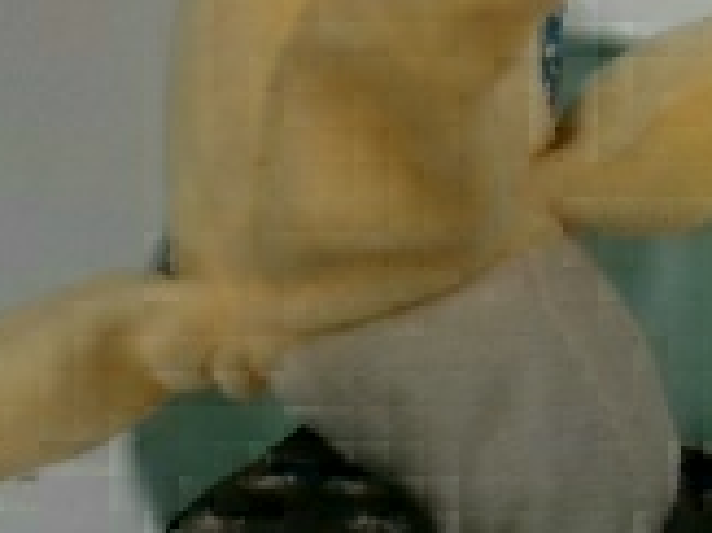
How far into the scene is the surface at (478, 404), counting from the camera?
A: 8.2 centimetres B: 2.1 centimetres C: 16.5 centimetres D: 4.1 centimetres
C
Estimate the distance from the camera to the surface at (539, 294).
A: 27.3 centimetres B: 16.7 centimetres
B
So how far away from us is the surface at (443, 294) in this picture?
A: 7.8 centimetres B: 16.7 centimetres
B
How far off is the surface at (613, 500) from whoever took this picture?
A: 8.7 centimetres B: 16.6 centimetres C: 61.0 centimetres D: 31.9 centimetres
B
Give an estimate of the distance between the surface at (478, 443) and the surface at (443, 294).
1.8 centimetres.
